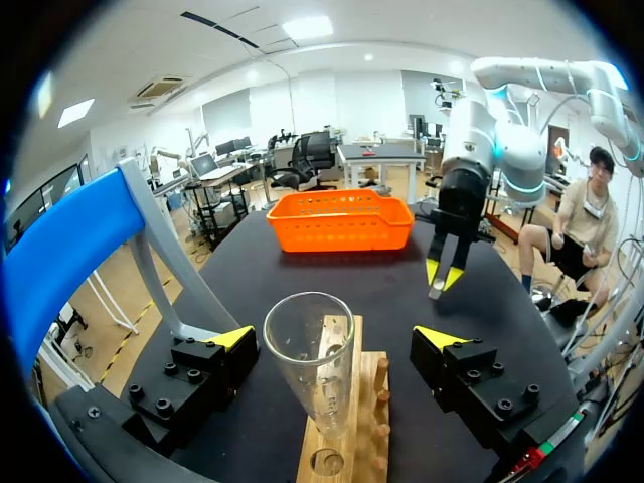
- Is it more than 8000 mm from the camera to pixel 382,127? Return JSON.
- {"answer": false}
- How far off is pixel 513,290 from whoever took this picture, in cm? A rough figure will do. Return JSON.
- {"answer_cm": 29}
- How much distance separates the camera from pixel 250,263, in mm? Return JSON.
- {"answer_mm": 432}
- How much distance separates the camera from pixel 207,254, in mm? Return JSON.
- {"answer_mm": 2011}
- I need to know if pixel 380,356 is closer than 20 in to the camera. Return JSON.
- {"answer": true}
